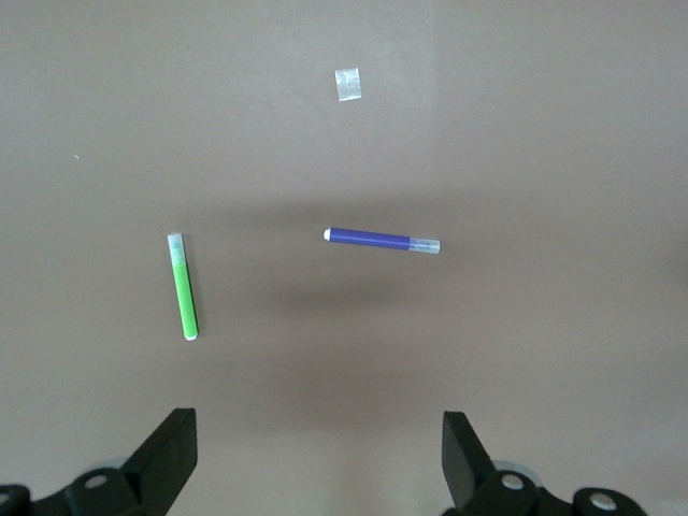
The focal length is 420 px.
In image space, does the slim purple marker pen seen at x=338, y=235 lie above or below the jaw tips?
The slim purple marker pen seen at x=338, y=235 appears above the jaw tips in the photo.
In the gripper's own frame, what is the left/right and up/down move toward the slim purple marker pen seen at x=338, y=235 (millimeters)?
1 millimeter left and 65 millimeters up.
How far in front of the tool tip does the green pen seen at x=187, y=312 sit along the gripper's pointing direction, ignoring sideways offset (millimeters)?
Approx. 336 millimeters.
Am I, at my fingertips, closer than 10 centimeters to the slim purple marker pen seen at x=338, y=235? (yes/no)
No.
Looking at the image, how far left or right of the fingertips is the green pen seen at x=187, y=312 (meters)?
0.183 meters left.
